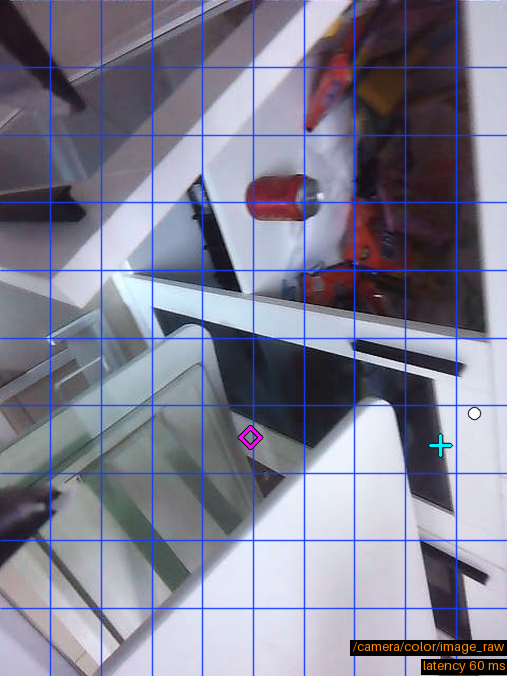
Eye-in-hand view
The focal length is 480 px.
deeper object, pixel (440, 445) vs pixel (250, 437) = Pixel (250, 437).
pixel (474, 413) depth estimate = 569 mm.
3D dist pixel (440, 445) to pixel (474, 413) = 92 mm.
